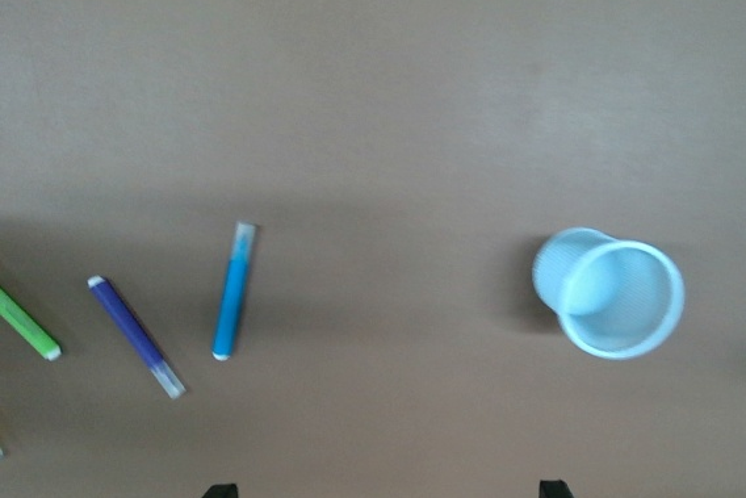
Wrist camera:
Question: Suppose the image were accidentally flipped left-to-right. On which side of centre would the blue marker at (243,238) then be, left or right?
Answer: right

Question: Suppose the picture were reflected as in a mirror. Where would the blue marker at (243,238) sit relative to the gripper, right or left?
Answer: right

